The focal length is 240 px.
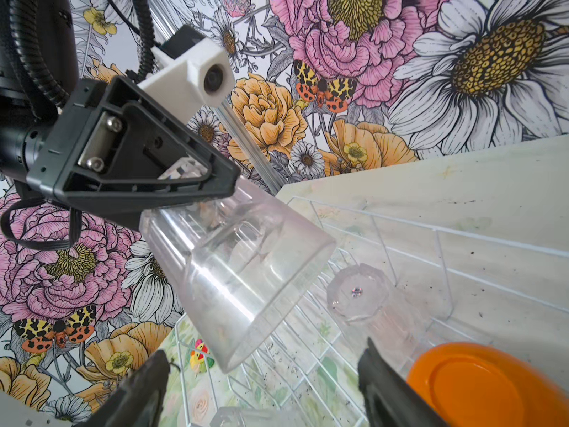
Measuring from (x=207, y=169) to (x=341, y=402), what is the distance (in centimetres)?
31.2

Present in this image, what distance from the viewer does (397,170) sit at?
557mm

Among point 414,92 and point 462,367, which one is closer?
point 462,367

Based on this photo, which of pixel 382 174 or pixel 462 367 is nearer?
pixel 462 367

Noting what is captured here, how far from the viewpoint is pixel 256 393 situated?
1.180 feet

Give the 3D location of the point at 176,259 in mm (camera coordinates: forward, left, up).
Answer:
(115, 55, -22)

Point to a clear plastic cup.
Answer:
[242, 265]

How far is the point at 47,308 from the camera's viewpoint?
52.1cm

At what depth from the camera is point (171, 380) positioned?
0.49 meters

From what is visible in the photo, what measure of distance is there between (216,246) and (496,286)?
33.3cm

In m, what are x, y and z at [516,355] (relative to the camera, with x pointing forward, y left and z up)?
(0.243, -0.220, -0.127)

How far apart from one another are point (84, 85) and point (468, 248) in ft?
1.42

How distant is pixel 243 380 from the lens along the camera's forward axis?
39.2 cm

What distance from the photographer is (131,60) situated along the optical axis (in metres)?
0.65

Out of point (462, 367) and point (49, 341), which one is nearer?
point (462, 367)

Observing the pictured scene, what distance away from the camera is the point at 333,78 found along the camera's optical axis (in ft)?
1.79

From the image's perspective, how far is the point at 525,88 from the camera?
0.40m

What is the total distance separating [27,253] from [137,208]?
662 millimetres
